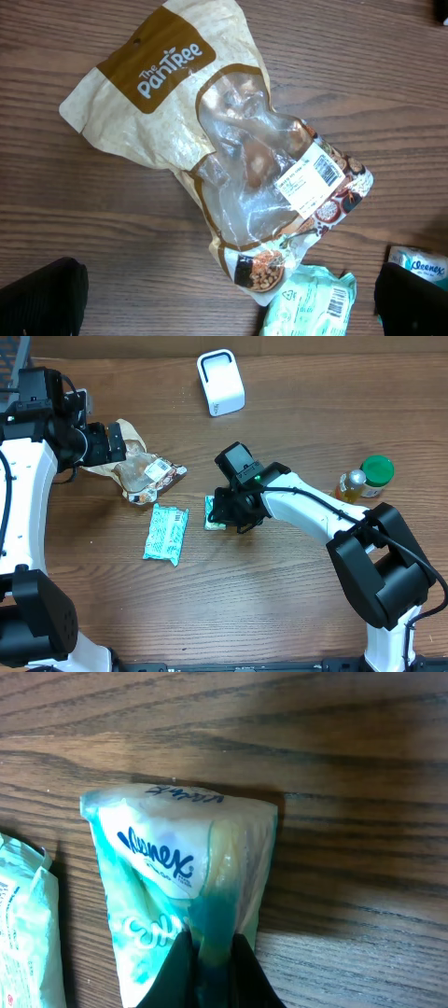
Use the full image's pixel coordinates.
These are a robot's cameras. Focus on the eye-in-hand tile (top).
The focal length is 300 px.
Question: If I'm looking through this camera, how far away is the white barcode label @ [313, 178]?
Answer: 0.231 m

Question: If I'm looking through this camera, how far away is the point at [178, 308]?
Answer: 0.261 m

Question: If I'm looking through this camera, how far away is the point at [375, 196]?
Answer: 0.283 m

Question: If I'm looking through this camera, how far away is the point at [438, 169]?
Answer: 0.292 m

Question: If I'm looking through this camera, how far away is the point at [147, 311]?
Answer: 0.257 m

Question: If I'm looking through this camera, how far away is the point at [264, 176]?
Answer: 0.230 m

